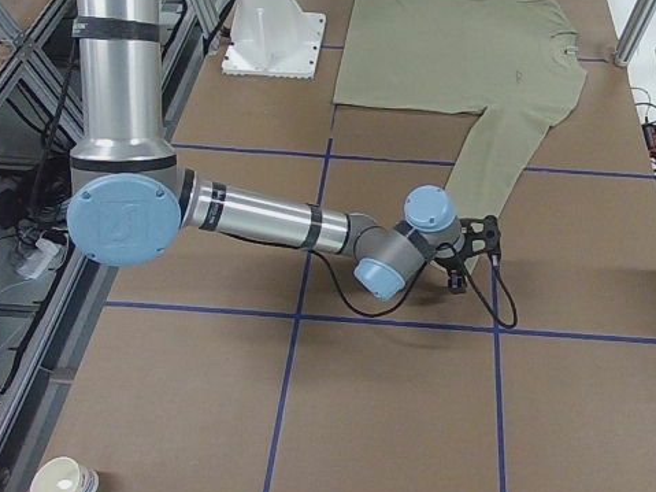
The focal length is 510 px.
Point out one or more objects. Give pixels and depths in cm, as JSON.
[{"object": "white power strip", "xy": [34, 267], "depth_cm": 184.5}]
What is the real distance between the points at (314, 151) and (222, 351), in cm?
50.8
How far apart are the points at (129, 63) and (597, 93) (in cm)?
118.3
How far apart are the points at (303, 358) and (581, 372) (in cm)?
53.2
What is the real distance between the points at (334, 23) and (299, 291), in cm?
86.0
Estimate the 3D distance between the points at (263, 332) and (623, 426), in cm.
69.3
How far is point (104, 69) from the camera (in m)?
0.565
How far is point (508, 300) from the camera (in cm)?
103.7
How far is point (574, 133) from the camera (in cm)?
130.2
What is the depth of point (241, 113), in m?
1.338
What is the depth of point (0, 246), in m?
1.906
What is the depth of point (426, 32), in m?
1.520
